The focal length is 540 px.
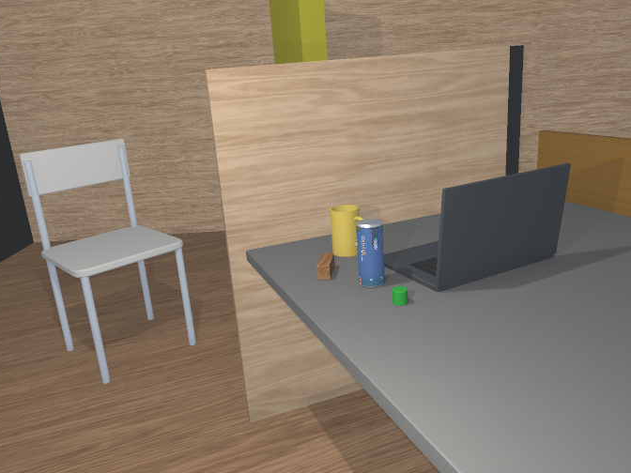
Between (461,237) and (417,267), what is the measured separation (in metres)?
0.151

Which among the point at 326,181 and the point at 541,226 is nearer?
the point at 541,226

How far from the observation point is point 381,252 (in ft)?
3.555

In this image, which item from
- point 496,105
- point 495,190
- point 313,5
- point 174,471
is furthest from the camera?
point 313,5

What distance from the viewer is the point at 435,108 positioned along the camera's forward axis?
169.8cm

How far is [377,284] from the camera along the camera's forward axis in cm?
109.5

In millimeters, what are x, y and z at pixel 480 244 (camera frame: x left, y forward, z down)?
(-324, 1065, 16)

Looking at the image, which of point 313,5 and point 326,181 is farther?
point 313,5

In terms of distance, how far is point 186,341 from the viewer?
90.43 inches

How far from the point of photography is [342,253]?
1288 millimetres

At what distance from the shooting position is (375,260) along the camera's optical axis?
3.538ft

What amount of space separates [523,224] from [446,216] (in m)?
0.214

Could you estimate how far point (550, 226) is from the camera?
1150mm

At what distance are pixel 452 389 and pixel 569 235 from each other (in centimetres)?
75.6

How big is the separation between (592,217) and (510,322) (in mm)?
701

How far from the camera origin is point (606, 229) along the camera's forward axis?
1.349 meters

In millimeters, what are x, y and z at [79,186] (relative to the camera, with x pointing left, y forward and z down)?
(978, 2201, -208)
